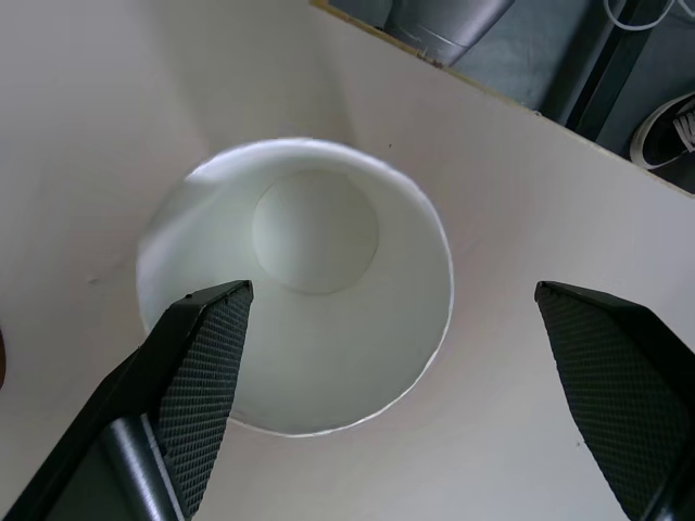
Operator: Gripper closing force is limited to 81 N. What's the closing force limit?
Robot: The closing force limit is 81 N.
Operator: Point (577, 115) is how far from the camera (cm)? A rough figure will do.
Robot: 86
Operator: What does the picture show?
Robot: An empty white cup seen from above on a pale tabletop, with two black textured gripper fingers open near it and part of a shoe beyond the table's edge.
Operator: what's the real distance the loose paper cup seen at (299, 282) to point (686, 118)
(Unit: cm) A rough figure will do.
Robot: 91
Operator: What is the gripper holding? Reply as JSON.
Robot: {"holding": null}
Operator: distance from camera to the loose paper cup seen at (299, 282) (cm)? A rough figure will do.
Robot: 18
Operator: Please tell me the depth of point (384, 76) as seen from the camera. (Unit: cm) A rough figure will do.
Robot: 18
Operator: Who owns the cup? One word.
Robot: Unknown
